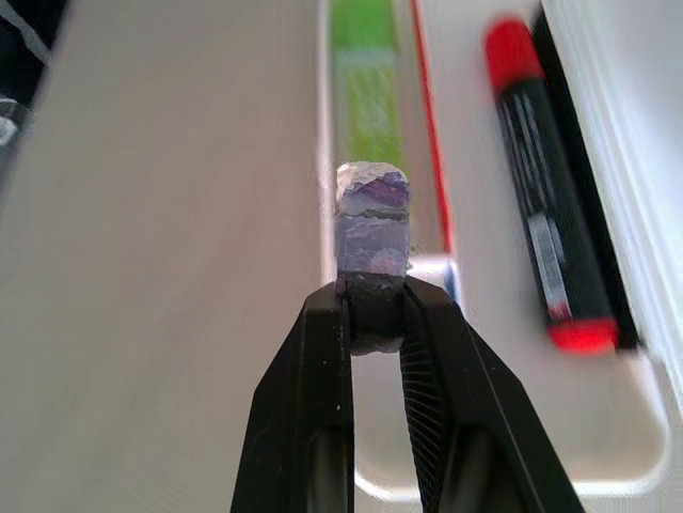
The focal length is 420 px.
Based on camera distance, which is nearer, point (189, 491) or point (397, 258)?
point (397, 258)

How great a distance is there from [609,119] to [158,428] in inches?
6.91

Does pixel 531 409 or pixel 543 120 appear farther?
pixel 543 120

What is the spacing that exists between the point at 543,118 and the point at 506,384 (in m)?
0.105

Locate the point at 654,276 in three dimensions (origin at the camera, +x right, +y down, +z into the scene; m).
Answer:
(0.095, 0.006, 0.123)

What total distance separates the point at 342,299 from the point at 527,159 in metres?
0.088

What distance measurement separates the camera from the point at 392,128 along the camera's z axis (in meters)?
0.152

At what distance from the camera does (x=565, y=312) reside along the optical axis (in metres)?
0.120

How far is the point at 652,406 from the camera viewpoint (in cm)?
11.5

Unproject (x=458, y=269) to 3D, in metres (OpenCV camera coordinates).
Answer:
(0.039, 0.004, 0.135)

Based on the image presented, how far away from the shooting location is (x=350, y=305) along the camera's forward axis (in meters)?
0.089

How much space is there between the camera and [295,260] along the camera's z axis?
0.140 metres

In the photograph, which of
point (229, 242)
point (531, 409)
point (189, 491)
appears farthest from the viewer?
point (229, 242)

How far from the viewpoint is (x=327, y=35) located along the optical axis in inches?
6.64

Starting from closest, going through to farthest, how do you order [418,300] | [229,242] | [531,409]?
[531,409]
[418,300]
[229,242]

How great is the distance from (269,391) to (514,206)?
0.362 ft

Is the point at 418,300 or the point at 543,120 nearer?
the point at 418,300

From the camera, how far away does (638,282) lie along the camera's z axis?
12.5cm

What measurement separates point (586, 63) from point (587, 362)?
0.103 meters

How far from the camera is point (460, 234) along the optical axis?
0.138m

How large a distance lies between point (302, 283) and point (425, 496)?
0.250 feet

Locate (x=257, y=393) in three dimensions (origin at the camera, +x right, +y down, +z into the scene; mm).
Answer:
(-12, 22, 66)

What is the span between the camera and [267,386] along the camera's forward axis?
0.217 feet
